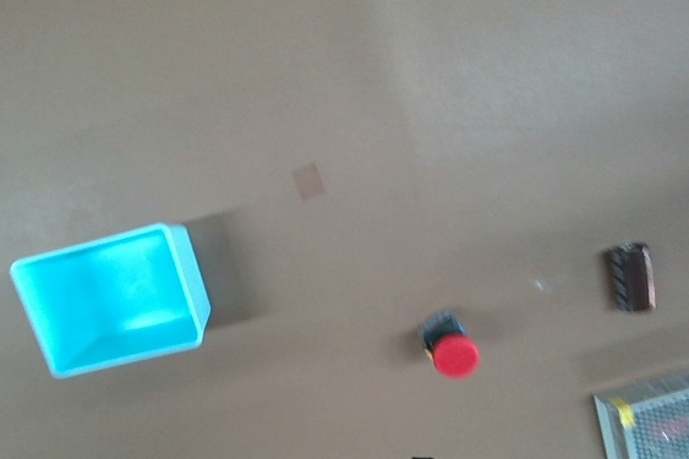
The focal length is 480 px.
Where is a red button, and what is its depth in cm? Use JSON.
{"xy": [455, 354], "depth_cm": 40.4}
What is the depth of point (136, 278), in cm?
47.2
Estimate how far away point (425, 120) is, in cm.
42.7
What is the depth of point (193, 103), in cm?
43.1
